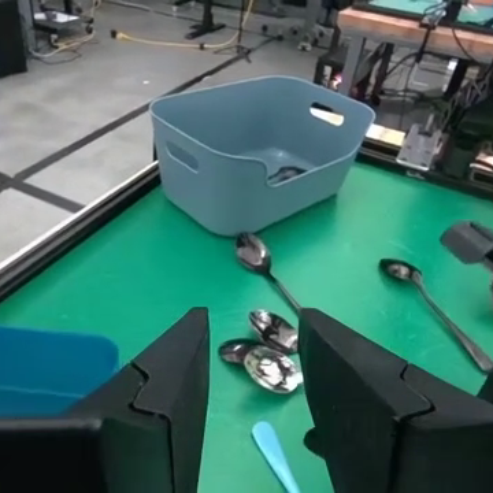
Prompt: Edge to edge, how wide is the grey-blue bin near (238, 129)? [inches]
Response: Roughly 10.8 in.

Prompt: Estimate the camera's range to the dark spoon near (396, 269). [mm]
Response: I'd estimate 502 mm.

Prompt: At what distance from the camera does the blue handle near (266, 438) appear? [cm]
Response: Maybe 33.7 cm.

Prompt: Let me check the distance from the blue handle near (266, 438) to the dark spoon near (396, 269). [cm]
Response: About 26.5 cm apart.

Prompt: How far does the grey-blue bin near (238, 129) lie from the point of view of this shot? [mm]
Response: 652 mm from the camera.

